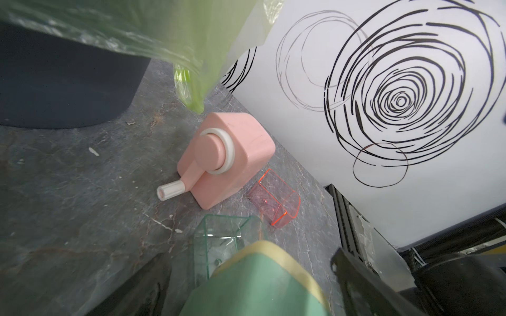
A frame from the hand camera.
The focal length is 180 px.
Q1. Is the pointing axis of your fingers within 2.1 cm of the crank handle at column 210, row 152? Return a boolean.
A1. false

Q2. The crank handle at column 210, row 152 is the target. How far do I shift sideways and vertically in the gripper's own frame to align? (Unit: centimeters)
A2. left: 3.2 cm, up: 3.2 cm

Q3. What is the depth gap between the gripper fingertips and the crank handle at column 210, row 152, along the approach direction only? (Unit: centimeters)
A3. around 6.1 cm

